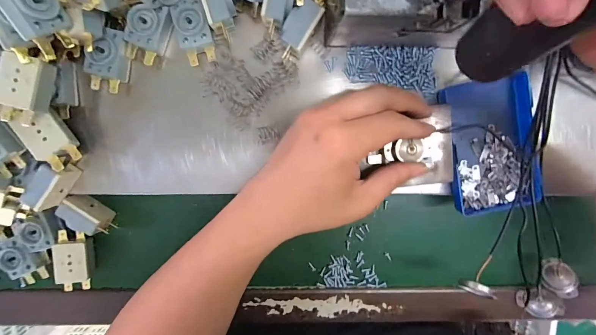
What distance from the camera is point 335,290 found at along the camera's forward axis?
1.011ft

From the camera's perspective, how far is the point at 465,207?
269 mm

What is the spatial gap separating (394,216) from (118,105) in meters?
0.275

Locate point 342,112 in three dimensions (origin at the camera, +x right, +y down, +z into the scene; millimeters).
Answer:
(29, -35, 195)

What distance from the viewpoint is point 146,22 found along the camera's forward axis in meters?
0.230

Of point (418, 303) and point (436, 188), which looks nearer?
point (436, 188)

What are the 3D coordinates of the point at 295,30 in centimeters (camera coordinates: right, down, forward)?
(-0.2, -10.4, 23.0)

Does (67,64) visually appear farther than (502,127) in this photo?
No

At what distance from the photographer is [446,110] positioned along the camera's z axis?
241 mm

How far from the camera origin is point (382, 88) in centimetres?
20.8

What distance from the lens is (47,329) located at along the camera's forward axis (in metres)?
1.062

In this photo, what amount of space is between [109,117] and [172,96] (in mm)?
60

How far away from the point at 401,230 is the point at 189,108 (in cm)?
23.1

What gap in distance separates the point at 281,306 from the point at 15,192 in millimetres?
249

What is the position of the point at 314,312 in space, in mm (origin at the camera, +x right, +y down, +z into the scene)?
(17, 149, 310)

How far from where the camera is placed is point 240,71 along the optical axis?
9.88 inches

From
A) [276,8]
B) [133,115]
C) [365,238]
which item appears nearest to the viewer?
[276,8]

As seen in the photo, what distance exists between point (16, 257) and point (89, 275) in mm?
62

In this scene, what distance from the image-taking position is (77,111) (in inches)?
9.96

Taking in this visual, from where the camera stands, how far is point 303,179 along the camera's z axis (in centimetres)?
20.6

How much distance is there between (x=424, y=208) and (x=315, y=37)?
0.632ft

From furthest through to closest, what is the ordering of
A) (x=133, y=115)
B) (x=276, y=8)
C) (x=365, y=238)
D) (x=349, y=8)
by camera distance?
(x=365, y=238), (x=133, y=115), (x=276, y=8), (x=349, y=8)
